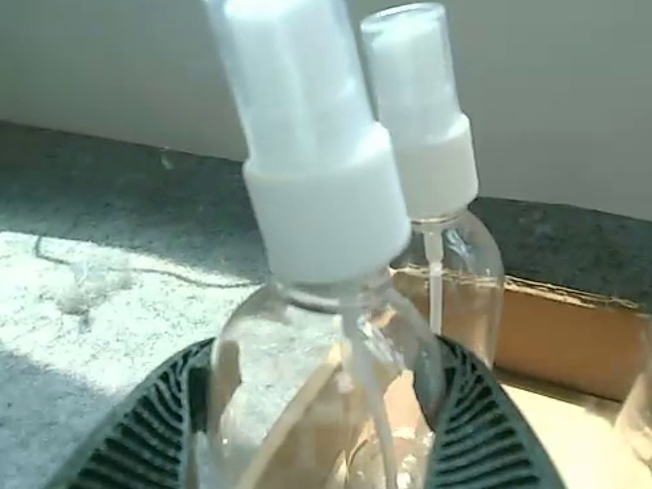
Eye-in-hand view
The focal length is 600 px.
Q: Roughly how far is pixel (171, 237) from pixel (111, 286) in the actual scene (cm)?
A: roughly 4.9cm
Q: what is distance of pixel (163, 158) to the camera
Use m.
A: roughly 0.428m
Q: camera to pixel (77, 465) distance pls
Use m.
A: roughly 0.084m
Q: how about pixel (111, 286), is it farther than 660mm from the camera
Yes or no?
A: no
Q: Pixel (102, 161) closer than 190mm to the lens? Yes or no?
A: no
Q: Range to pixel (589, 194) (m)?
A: roughly 0.330m
